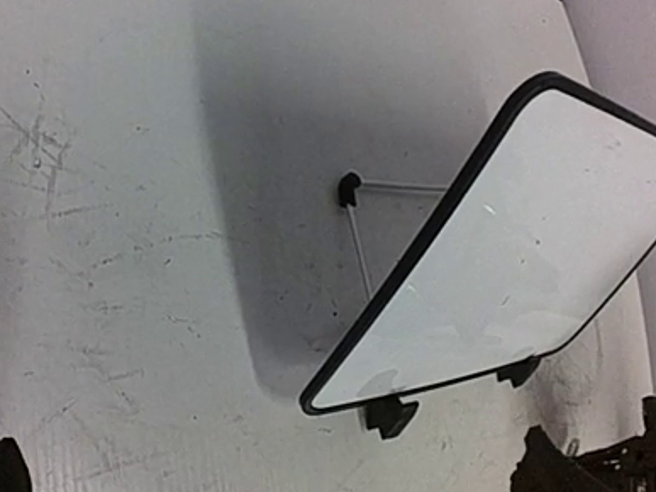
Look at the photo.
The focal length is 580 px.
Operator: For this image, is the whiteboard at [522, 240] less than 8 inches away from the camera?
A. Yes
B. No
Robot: B
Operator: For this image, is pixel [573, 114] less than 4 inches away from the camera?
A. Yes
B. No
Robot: B
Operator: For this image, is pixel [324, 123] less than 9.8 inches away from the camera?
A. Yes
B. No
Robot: B
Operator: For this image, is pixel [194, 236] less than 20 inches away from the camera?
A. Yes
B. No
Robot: A
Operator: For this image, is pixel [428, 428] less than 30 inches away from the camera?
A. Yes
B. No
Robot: A
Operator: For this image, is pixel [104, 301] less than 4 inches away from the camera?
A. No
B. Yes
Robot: A
